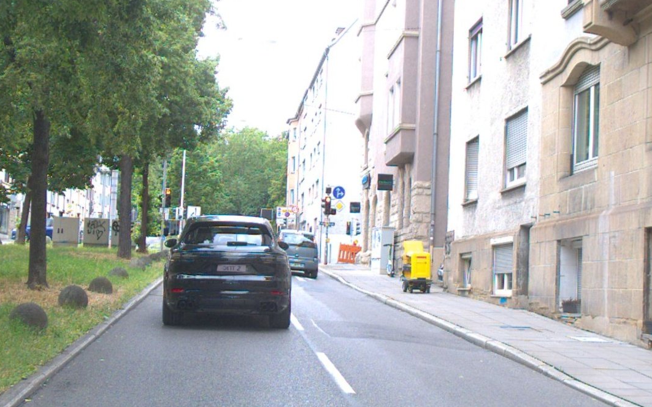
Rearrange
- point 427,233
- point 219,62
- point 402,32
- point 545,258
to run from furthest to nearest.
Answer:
point 219,62 → point 402,32 → point 427,233 → point 545,258

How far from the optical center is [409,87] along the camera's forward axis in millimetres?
36209

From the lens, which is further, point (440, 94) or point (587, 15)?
point (440, 94)

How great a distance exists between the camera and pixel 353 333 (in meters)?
15.7

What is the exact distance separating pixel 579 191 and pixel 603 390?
8.57m

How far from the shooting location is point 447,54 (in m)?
35.7

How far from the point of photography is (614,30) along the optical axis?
55.2 feet

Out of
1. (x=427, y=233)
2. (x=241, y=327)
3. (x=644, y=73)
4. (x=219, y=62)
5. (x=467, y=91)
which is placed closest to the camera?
(x=241, y=327)

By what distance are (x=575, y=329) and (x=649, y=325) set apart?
237cm

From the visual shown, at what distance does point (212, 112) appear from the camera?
3979cm

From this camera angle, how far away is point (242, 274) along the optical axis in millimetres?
14246

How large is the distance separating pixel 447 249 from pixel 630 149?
13.1 metres

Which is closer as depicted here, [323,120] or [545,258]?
[545,258]

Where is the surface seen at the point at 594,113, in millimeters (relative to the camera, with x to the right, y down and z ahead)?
(5134, -1643, 19508)

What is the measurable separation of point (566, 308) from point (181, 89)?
1665 centimetres

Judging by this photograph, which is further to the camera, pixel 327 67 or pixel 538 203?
pixel 327 67

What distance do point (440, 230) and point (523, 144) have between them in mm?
11953

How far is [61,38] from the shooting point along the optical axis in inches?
500

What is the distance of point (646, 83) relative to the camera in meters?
16.6

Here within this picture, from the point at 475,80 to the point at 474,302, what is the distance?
7029 mm

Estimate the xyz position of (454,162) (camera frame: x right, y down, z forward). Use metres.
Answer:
(3.81, -1.17, 29.93)

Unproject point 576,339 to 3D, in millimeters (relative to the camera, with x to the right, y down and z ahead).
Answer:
(4033, 2107, 16334)

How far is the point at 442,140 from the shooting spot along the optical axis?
35489 mm
